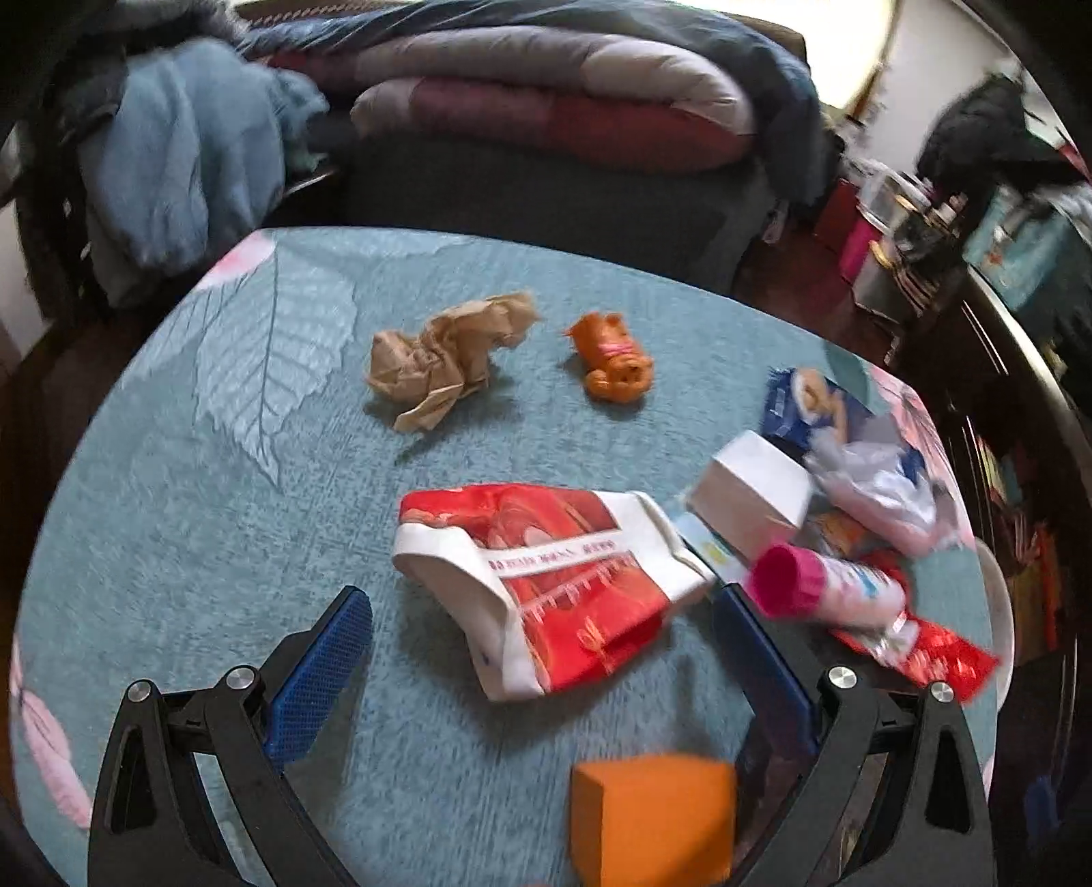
If objects were handed over in order from the top of the image to the bottom, which of the pink-capped tube or the orange wrapper would be handed over last?
A: the orange wrapper B: the pink-capped tube
-> B
If a gradient fades the image to black at its top edge, which of the pink-capped tube or the orange wrapper would be dimmed more?
A: the pink-capped tube B: the orange wrapper
-> B
Subtracting the camera distance of the orange wrapper from that of the pink-capped tube, is the result positive or negative?
A: negative B: positive
-> A
Suppose someone stood far beyond both objects, looking straight back toward the camera. Which would be nearer to them, the pink-capped tube or the orange wrapper?
A: the orange wrapper B: the pink-capped tube
-> A
If this photo were mirrored left to right, would the pink-capped tube end up on the right half?
A: no B: yes
-> A
From the camera's view, which side of the pink-capped tube faces away from the orange wrapper, right or left, so a sideways reach there won't hit the orange wrapper?
A: left B: right
-> B
